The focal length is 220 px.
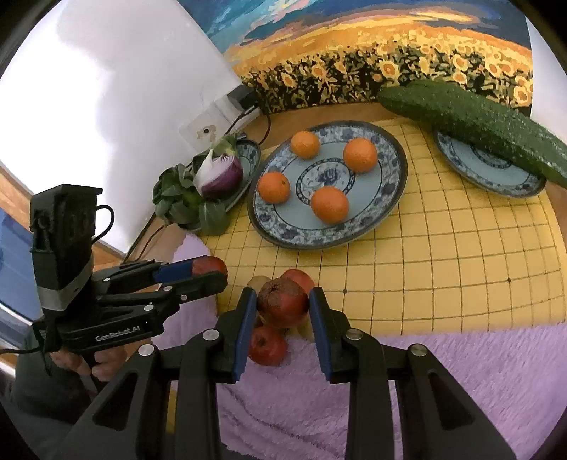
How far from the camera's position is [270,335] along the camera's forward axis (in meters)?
0.149

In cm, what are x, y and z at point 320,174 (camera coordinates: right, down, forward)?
(4.1, -7.0, 23.4)

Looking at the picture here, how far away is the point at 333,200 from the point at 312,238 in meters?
0.040

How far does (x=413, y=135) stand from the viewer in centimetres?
20.3

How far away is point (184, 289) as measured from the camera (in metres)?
0.147

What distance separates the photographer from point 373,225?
0.522ft

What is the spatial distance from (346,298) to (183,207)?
22.2cm

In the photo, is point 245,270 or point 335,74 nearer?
point 245,270

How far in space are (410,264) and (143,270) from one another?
235 mm

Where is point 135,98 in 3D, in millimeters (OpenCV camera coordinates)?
(-282, -263, 276)

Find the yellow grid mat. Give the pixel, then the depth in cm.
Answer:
[460,269], 12.4 cm

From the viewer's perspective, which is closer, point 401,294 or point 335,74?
point 401,294

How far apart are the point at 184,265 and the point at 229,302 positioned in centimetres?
6.2

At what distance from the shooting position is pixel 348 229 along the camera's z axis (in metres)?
0.180

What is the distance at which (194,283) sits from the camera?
0.154 m

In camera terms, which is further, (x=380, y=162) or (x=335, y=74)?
(x=335, y=74)

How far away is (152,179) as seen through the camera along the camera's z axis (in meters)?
0.401

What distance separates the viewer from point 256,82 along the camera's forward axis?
336mm
